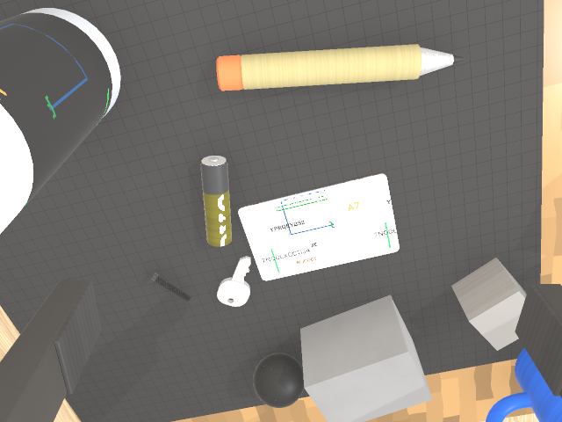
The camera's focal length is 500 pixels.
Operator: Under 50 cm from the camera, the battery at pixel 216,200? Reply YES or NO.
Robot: YES
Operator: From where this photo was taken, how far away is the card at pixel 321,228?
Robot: 29.0 cm
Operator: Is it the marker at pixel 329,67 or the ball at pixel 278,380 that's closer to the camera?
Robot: the marker
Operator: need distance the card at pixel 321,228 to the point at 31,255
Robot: 17.5 cm
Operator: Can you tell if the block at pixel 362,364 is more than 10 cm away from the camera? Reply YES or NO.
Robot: YES
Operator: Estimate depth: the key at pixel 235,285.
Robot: 30.7 cm
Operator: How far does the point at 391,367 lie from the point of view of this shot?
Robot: 28.0 cm
